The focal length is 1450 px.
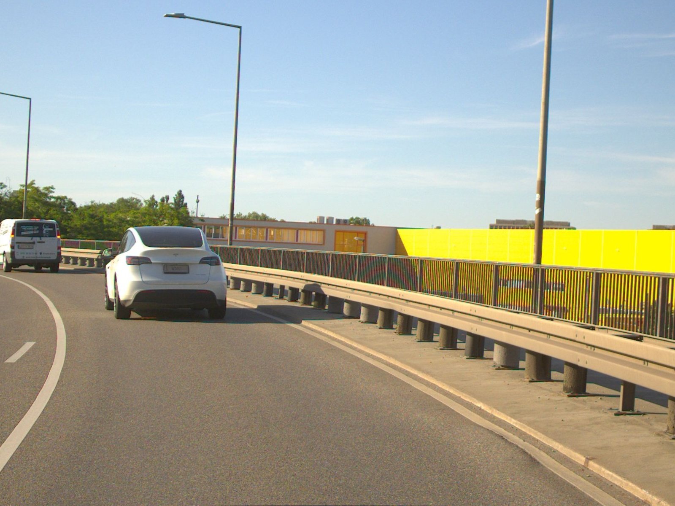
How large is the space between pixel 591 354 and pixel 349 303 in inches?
568

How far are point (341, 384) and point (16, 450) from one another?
512cm

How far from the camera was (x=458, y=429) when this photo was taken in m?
11.2

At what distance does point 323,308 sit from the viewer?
1049 inches

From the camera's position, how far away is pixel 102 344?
19.2 meters

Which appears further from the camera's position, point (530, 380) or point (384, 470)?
point (530, 380)

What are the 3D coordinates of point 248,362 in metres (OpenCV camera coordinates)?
(-1.04, 1.27, 16.84)

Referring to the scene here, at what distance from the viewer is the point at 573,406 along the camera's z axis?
1178 cm

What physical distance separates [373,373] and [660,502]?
779cm

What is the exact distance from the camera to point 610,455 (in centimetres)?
940

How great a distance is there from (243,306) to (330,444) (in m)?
18.1

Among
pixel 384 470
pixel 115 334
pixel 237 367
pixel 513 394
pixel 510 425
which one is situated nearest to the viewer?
pixel 384 470

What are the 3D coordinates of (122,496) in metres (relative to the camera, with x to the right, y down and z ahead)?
(-1.22, 1.38, 8.20)

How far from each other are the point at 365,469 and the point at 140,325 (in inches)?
556

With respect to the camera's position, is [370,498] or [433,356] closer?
[370,498]

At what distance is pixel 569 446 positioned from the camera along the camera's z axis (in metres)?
9.94

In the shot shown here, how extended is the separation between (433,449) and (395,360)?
689 cm

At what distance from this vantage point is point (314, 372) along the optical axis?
1566cm

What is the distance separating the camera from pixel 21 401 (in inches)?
508

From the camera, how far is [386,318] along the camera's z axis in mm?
23142

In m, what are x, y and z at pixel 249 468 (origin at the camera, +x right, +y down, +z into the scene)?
(-0.56, 1.36, 9.15)

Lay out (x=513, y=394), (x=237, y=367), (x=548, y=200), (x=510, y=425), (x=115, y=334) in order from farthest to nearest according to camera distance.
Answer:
(x=548, y=200) > (x=115, y=334) > (x=237, y=367) > (x=513, y=394) > (x=510, y=425)

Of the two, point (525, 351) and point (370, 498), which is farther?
point (525, 351)
